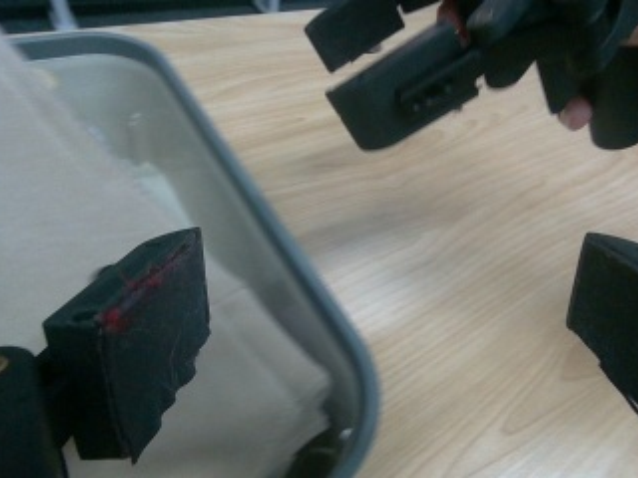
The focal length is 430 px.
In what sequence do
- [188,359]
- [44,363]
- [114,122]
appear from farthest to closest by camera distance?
[114,122] → [188,359] → [44,363]

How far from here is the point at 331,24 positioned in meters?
0.191

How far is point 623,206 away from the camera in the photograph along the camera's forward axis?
37.3cm

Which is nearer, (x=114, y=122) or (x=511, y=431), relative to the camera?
(x=511, y=431)

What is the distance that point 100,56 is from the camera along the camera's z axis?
0.853ft

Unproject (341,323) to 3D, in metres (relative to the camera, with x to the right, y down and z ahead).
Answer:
(0.009, 0.031, 0.158)

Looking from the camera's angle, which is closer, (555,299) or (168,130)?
(168,130)

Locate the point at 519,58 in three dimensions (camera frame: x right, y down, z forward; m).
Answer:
(0.053, -0.048, 0.110)

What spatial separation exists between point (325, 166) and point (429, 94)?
22.9 centimetres

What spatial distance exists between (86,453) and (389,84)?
108 millimetres

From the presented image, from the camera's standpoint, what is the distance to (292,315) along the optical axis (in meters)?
0.176

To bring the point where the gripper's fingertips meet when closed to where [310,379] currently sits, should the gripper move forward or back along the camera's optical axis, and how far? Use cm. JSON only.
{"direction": "forward", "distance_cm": 2.9}

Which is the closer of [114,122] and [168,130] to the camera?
[168,130]

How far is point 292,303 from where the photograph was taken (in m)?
0.176

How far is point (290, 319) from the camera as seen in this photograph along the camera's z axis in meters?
0.177

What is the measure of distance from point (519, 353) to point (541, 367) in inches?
0.59

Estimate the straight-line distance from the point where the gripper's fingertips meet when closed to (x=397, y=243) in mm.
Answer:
198

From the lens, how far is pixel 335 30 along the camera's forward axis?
0.192 metres

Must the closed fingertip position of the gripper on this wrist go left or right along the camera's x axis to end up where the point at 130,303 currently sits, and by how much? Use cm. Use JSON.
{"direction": "left", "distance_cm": 4.7}

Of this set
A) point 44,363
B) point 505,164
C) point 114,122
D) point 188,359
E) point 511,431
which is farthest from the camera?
point 505,164

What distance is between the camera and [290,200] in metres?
0.318

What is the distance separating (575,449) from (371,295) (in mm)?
142

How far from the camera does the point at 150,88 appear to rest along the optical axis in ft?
0.861

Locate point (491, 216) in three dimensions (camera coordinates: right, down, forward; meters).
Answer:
(0.139, -0.018, 0.339)

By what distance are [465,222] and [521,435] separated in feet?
0.518

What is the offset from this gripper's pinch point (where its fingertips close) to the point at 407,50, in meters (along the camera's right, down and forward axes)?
(0.007, -0.060, 0.005)

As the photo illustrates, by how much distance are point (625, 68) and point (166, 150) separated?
0.249 metres
